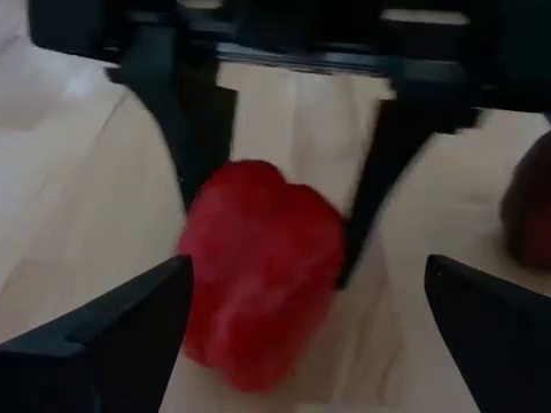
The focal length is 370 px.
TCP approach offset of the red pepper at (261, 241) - 16 mm
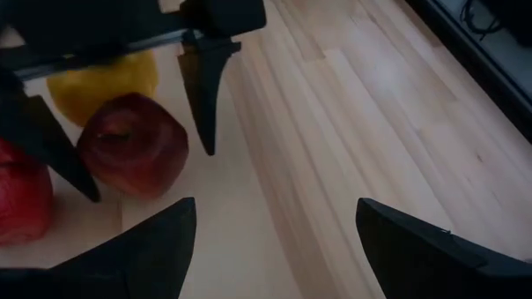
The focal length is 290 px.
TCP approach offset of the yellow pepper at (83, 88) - 87 mm
